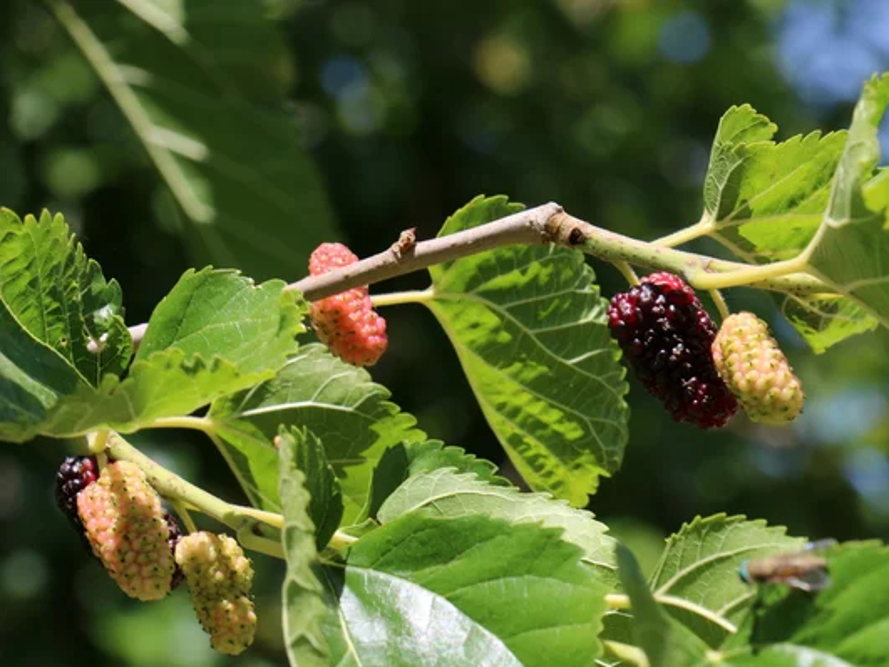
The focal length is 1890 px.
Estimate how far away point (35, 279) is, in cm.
24.3
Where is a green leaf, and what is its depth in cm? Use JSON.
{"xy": [536, 354], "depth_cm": 28.9}
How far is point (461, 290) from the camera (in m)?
0.289
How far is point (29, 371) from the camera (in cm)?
23.9
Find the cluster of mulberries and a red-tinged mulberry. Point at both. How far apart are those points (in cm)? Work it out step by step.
Cluster of mulberries: pixel (158, 547), depth ~ 23.8 cm
Red-tinged mulberry: pixel (672, 349), depth ~ 25.8 cm
Offset across the image ~ 7.1 cm
Depth offset = 25.8 - 23.8 = 2.0 cm
Total distance = sqrt(offset across the image**2 + depth offset**2) = sqrt(7.1**2 + 2.0**2) = 7.4 cm
